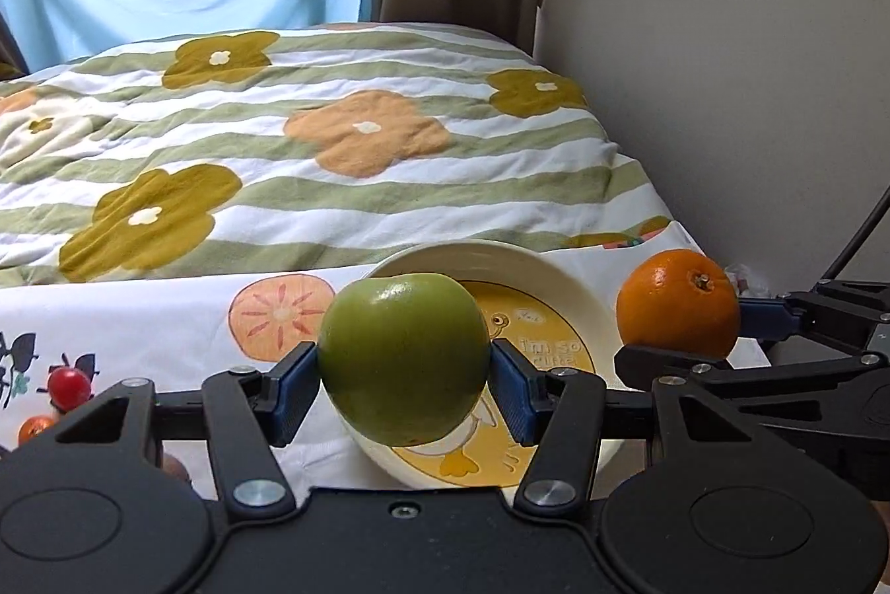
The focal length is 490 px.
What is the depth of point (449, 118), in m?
0.905
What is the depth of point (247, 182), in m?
0.723
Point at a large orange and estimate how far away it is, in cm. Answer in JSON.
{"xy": [679, 301], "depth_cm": 16.8}
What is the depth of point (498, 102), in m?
0.958
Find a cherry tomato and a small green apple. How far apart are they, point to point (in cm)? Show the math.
Cherry tomato: pixel (67, 385), depth: about 25.8 cm
Small green apple: pixel (404, 346), depth: about 12.5 cm
Gap across the image: about 23.1 cm
Depth gap = 25.8 - 12.5 = 13.3 cm
Straight-line distance = sqrt(gap across the image^2 + depth gap^2) = sqrt(23.1^2 + 13.3^2) = 26.7 cm
